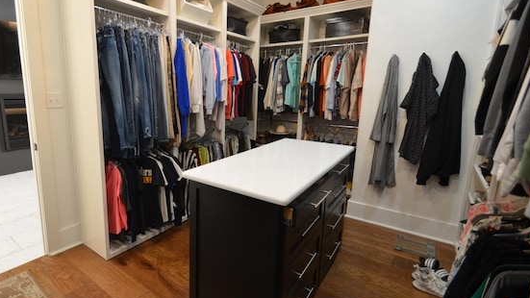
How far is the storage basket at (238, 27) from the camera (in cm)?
322.0
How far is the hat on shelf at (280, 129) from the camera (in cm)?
371.9
